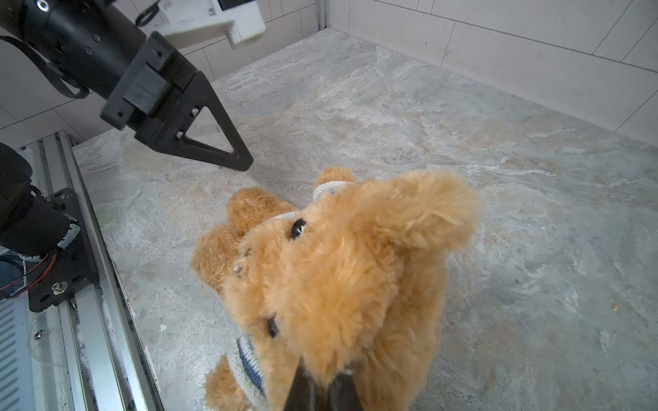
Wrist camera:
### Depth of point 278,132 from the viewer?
44.3 cm

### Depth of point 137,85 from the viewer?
16.3 cm

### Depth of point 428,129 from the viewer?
41.5 cm

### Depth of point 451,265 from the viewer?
28.0 cm

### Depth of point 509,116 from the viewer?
41.6 cm

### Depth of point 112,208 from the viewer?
37.2 cm

